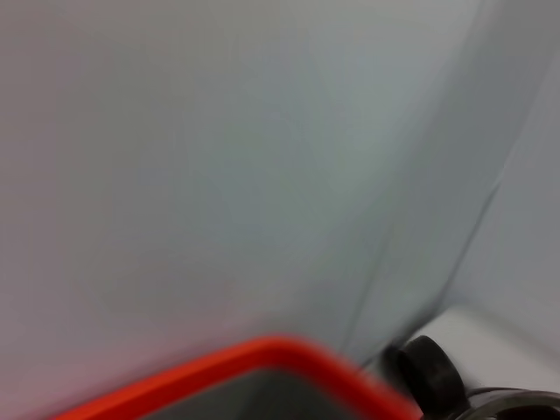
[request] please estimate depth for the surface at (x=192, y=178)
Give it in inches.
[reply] Around 11.4 in.
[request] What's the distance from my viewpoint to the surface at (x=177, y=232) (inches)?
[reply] Around 11.9 in.
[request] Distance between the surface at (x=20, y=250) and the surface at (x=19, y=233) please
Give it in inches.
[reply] Around 0.4 in.
